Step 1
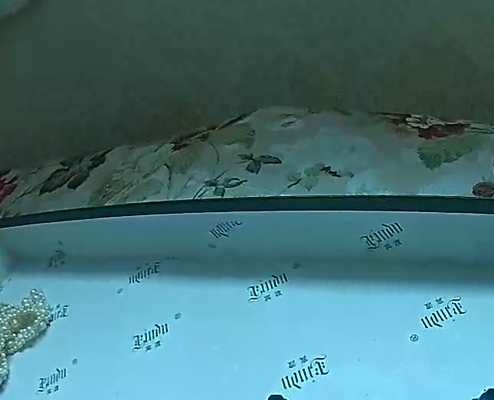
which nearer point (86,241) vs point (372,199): point (372,199)
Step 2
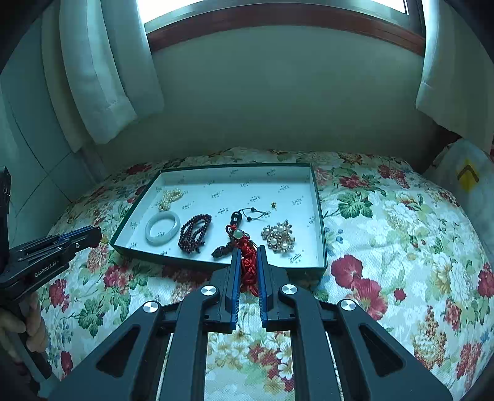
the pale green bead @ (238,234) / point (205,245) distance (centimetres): 16
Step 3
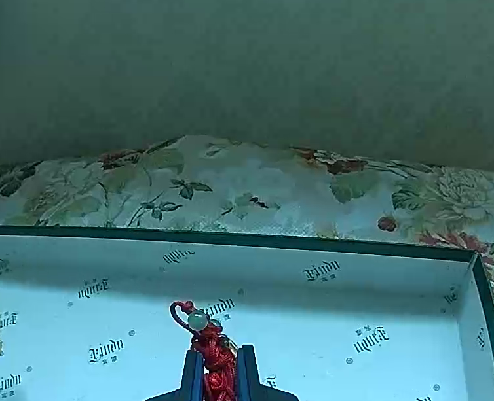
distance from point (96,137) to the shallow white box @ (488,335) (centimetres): 40
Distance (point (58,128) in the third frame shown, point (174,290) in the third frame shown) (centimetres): 29
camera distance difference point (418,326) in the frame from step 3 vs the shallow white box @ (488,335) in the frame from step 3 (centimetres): 3
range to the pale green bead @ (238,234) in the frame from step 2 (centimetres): 13
